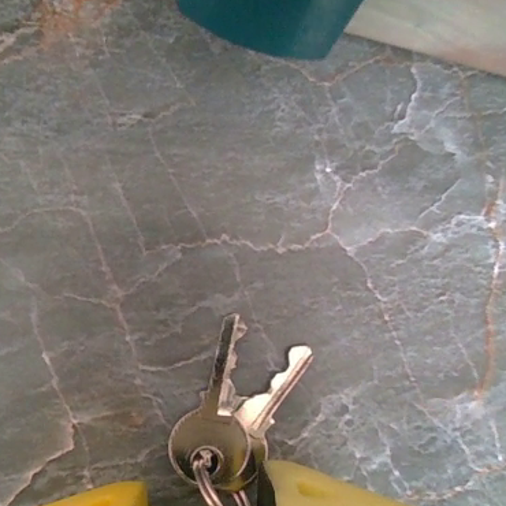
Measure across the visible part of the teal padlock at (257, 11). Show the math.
Actual size ≈ 2.5 cm
Edge pixels: (181, 11), (354, 11)
Size in pixels = 354 − 181 = 173 px
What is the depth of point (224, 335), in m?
0.10
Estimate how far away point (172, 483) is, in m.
0.10
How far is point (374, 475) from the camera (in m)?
0.10
